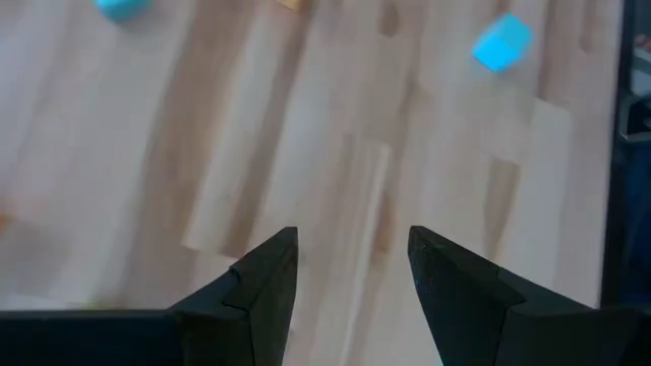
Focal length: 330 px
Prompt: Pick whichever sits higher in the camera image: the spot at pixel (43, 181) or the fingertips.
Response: The spot at pixel (43, 181).

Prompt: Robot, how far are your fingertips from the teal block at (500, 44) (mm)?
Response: 258 millimetres.

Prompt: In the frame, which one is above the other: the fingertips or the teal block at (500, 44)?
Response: The teal block at (500, 44).

